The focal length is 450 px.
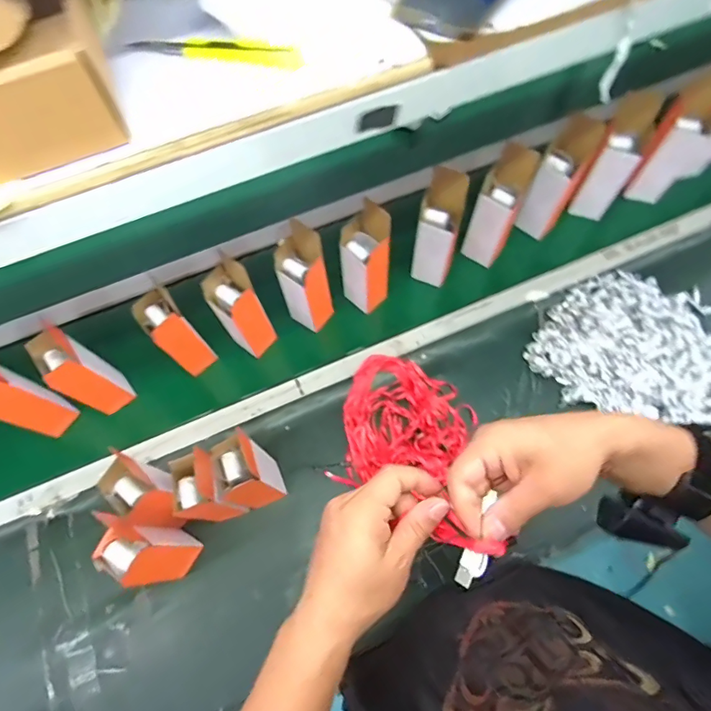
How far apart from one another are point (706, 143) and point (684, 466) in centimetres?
82.9

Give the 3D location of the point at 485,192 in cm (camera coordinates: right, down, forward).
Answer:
(22.5, -28.3, 78.9)

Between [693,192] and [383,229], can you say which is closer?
[383,229]

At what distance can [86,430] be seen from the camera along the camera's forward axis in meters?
0.96

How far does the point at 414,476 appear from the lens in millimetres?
350

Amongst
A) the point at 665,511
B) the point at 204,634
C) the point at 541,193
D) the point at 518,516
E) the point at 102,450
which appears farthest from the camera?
the point at 102,450

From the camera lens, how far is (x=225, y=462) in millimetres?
628

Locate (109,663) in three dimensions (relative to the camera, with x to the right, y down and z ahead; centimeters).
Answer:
(-37.1, 46.4, 68.5)

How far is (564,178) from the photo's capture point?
805 mm

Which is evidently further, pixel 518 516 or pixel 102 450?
pixel 102 450

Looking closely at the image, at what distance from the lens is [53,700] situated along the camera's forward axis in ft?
2.21

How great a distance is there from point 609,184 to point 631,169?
41mm

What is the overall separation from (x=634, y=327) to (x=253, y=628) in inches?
32.03

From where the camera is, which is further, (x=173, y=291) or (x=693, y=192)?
(x=693, y=192)

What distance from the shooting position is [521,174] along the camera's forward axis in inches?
30.73

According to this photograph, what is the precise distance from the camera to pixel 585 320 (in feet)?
2.73

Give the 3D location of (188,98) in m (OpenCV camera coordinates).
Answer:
(-0.155, -0.238, 0.421)

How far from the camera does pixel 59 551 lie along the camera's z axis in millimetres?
750

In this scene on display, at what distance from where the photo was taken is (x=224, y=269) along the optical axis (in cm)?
73.0

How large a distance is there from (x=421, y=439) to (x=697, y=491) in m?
0.45

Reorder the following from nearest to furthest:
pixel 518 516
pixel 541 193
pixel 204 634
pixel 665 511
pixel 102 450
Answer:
pixel 518 516 → pixel 665 511 → pixel 204 634 → pixel 541 193 → pixel 102 450

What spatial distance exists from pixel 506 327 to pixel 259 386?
542 mm

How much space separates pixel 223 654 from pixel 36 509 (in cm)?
40.2
